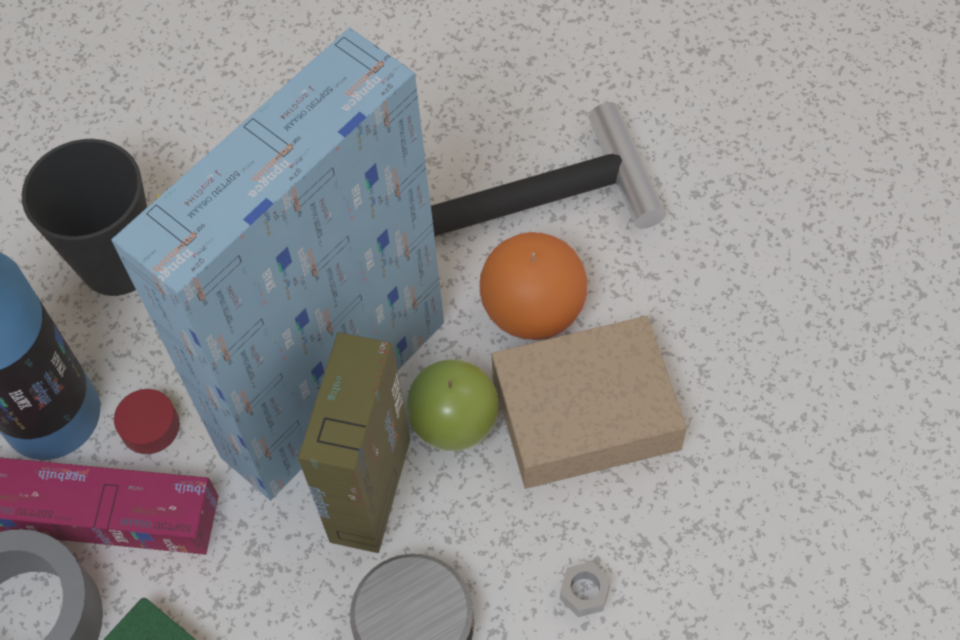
the box located at (587, 401) - width (inches): 4.9
depth at the box located at (587, 401) (inches): 41.7
width (the nut) (inches): 1.3
